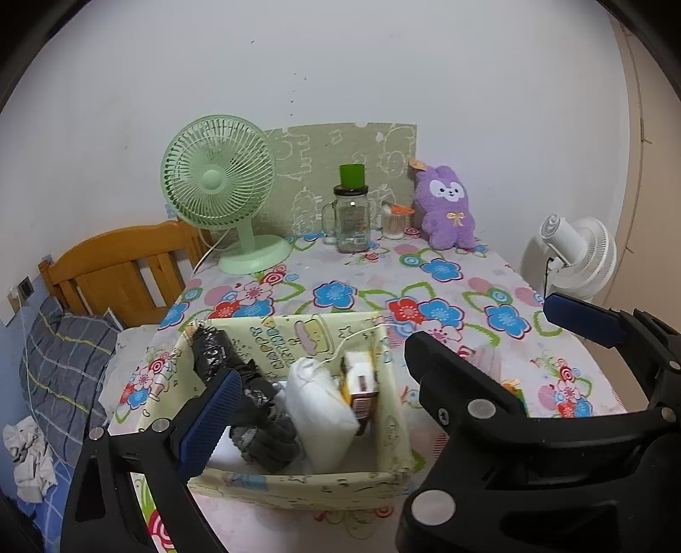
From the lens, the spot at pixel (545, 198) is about sixty-four centimetres away.
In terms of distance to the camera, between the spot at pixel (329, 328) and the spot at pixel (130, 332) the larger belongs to the spot at pixel (130, 332).
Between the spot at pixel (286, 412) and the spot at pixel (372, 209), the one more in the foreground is the spot at pixel (286, 412).
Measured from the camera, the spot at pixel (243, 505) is seventeen centimetres away.
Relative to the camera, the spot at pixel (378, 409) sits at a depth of nineteen centimetres.
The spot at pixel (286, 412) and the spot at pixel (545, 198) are ninety-six centimetres apart.
